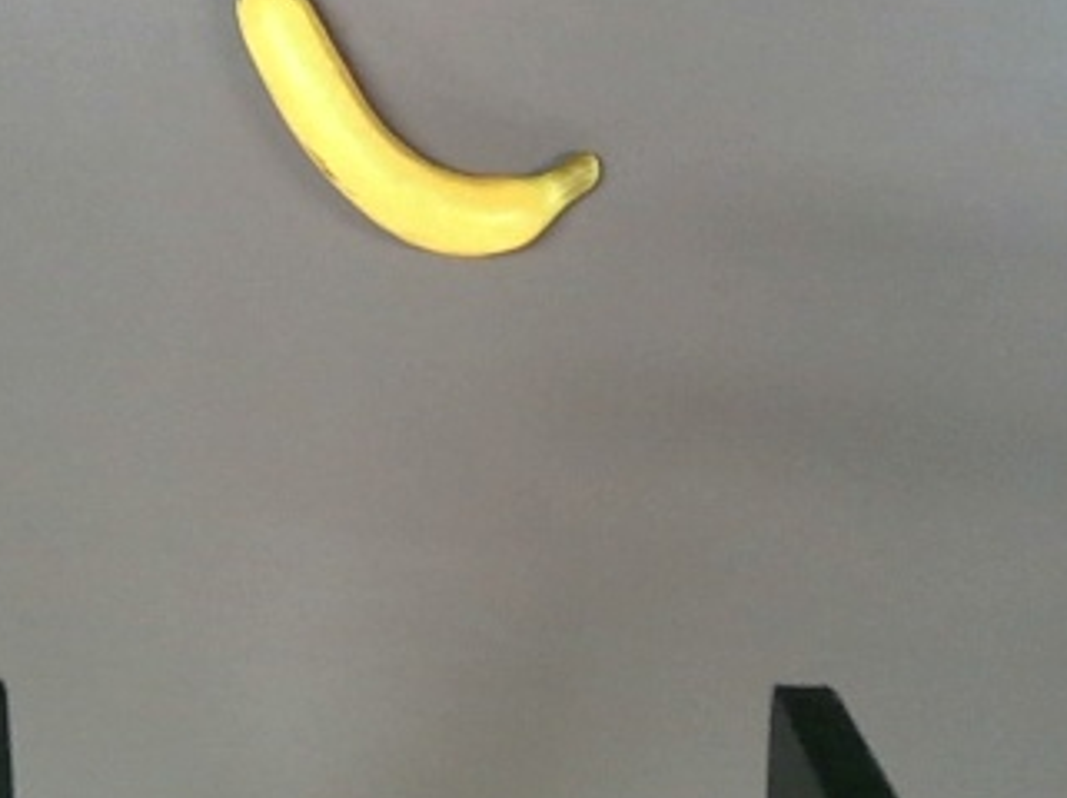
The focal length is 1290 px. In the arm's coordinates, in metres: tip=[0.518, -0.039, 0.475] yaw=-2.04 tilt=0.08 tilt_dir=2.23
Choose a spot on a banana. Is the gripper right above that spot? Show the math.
Banana: at (440, 211)
Where the gripper would land: (482, 242)
Gap right in the image: about -0.019 m
Gap up in the image: about 0.016 m
Image right, in the arm's axes = (cos(yaw), sin(yaw)) = (cos(-2.04), sin(-2.04)) = (-0.452, -0.892)
Image up, in the arm's axes = (-sin(yaw), cos(yaw)) = (0.892, -0.452)
Move = gap right * image right + gap up * image up = -0.019 * (-0.452, -0.892) + 0.016 * (0.892, -0.452) = (0.023, 0.010) m
Goal = tip + move = (0.518, -0.039) + (0.023, 0.010) = (0.541, -0.029) m
Length of the move = sqrt(0.023^2 + 0.010^2) = 0.025 m
Lined up (within 0.02 m)? 0.025 >= 0.02, so no
